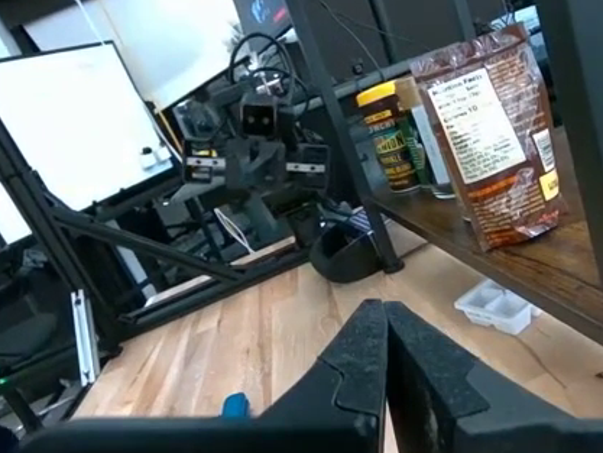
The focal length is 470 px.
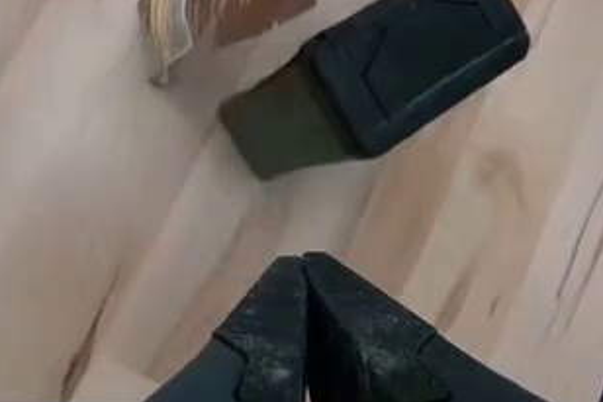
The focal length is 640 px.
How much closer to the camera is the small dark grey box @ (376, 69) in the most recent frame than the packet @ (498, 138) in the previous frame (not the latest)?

135 mm

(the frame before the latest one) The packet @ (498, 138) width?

about 71 mm

